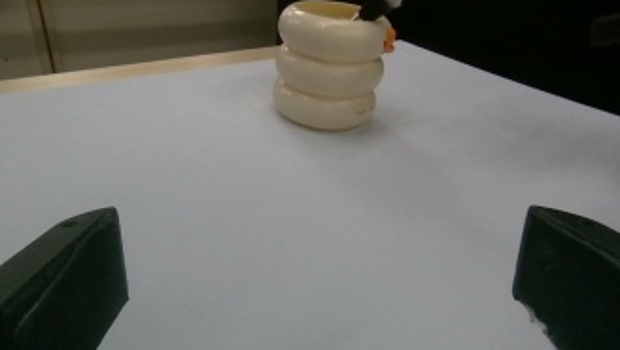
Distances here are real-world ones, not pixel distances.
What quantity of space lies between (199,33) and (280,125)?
1444 millimetres

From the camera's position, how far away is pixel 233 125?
1.238 feet

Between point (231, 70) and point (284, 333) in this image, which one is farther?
point (231, 70)

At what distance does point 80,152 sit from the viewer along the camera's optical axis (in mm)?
305

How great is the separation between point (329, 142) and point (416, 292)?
0.571 feet

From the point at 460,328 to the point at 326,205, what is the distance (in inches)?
4.62

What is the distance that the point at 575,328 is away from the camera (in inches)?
3.04

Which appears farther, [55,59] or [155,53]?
[155,53]

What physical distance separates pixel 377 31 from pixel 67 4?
133.7 cm

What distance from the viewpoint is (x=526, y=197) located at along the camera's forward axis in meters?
0.341

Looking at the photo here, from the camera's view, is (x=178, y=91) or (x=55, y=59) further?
(x=55, y=59)

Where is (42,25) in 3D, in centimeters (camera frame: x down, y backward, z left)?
(-47.7, -126.1, 85.3)

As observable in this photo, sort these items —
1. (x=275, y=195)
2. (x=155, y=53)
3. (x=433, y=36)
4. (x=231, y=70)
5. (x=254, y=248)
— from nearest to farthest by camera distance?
(x=254, y=248)
(x=275, y=195)
(x=231, y=70)
(x=433, y=36)
(x=155, y=53)

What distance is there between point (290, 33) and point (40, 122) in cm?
22.6

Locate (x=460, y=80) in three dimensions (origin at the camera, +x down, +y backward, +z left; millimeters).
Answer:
(-127, -578, -201)

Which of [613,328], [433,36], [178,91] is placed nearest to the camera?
[613,328]

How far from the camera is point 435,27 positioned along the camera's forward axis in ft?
3.814

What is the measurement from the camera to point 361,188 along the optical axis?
0.319m

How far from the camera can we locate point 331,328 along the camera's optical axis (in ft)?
0.673

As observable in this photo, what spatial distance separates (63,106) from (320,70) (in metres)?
0.235

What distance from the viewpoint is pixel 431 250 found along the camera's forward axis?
26.8 centimetres

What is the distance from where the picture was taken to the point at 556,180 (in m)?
0.373

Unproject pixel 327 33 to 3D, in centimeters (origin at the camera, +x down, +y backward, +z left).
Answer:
(-11.5, -34.3, -1.4)
